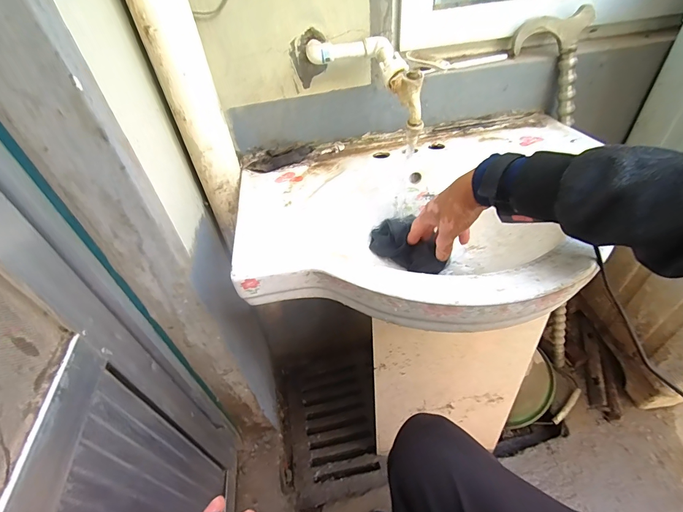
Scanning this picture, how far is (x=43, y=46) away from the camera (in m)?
0.303

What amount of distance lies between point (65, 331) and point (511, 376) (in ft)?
2.430

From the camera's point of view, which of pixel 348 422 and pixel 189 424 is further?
pixel 348 422

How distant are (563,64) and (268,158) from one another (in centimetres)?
57.3

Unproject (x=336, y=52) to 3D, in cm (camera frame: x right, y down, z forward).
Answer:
(-0.7, -31.4, 54.5)

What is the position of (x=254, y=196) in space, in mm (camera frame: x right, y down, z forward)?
(-139, -95, 567)

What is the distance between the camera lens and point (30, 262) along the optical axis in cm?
37.0

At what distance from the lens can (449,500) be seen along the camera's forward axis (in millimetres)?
435

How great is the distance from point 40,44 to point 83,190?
0.149 m

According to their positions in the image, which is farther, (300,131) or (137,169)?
(300,131)

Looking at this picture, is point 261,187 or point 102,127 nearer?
point 102,127

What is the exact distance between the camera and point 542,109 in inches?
28.34

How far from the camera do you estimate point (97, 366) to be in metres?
0.451

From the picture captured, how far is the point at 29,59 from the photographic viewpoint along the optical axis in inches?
12.19

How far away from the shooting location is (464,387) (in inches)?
29.85

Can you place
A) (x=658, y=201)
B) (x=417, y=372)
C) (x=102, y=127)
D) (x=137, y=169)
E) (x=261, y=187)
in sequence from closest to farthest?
(x=658, y=201)
(x=102, y=127)
(x=137, y=169)
(x=261, y=187)
(x=417, y=372)

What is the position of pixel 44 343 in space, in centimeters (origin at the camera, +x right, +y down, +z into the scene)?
(-32.9, 9.7, 39.2)

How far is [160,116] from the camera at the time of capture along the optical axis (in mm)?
527

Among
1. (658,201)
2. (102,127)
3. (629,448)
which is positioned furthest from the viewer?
(629,448)

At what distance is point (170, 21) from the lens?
18.10 inches

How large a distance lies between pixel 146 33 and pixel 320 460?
1042 millimetres

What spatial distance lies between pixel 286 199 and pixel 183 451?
50.2cm

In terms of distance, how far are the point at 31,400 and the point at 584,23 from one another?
94.4 centimetres
